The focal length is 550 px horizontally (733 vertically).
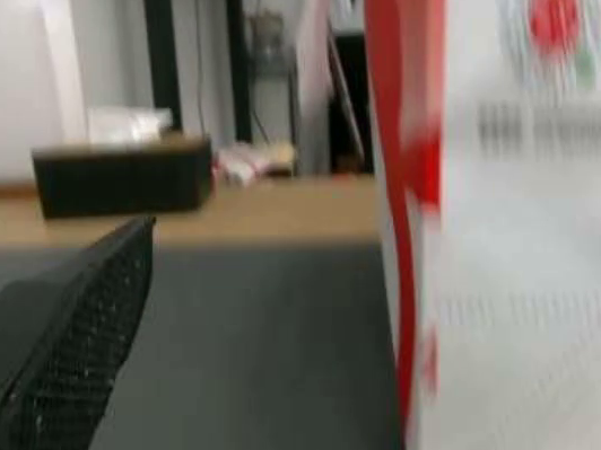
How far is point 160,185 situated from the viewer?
2.528 feet

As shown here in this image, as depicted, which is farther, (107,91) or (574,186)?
(107,91)

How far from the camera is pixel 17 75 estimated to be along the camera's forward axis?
2.963 feet

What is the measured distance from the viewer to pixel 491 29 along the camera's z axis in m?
0.210

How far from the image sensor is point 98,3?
966 mm

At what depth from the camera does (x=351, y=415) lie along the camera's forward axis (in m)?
0.376

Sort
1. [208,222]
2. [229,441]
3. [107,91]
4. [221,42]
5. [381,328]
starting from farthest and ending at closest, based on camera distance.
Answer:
[221,42] > [107,91] > [208,222] > [381,328] > [229,441]

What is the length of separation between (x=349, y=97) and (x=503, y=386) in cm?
259.0

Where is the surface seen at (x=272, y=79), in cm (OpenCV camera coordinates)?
(-9.1, -37.9, 190.9)

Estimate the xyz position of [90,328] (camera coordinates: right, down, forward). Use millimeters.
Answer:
(-35, 13, 95)

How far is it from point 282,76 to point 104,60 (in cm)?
97.9

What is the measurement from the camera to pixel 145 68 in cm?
112.4

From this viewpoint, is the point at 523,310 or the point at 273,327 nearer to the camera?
the point at 523,310

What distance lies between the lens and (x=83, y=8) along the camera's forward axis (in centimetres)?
92.7

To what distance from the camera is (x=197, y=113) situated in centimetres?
125.0

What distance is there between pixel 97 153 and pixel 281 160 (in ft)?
2.232

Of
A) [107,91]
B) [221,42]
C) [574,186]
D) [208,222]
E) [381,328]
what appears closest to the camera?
[574,186]

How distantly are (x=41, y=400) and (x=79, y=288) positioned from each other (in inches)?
0.63

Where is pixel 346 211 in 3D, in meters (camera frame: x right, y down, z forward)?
(0.065, -0.014, 0.754)

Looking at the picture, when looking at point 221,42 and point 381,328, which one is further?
point 221,42

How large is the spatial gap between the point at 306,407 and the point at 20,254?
0.472 meters

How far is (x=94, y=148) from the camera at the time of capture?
0.779m

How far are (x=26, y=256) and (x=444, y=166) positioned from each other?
61.0cm
